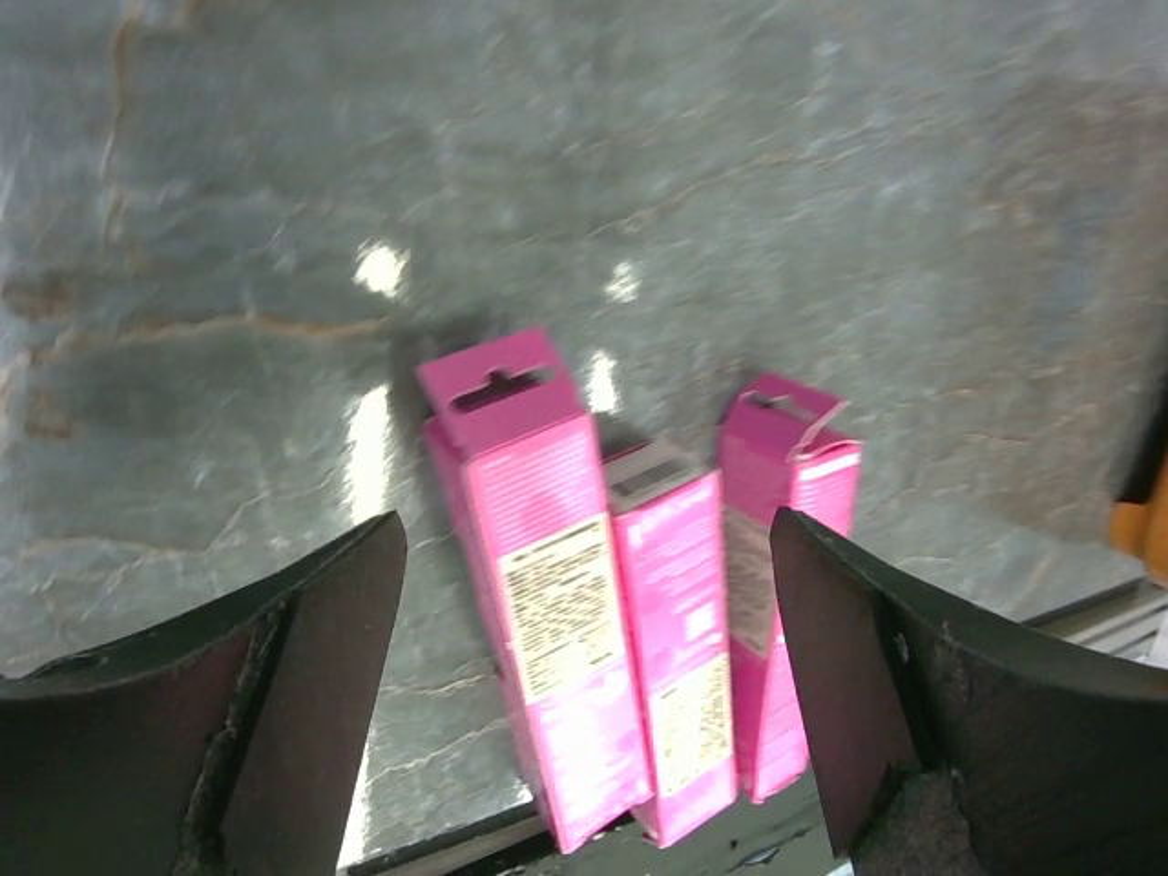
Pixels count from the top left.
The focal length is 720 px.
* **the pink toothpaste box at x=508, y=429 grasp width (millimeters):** 41
